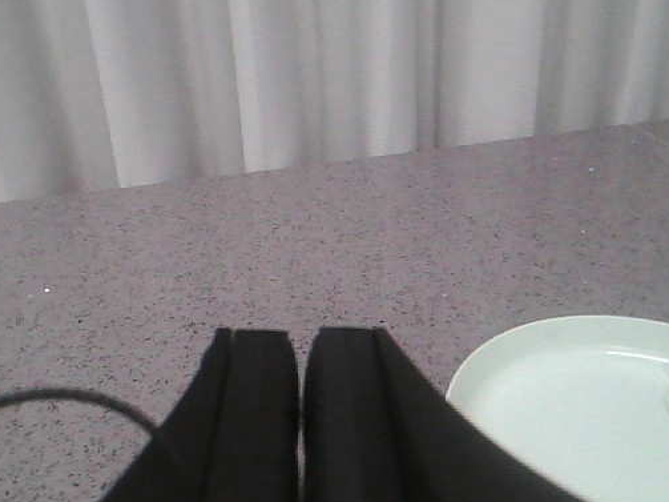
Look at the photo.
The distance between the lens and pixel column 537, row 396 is 14.3 in.
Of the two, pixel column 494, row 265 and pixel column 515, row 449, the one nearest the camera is pixel column 515, row 449.
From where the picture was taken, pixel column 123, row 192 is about 25.2 in away.
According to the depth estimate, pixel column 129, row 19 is 23.2 in from the camera.
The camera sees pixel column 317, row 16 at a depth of 25.2 in.
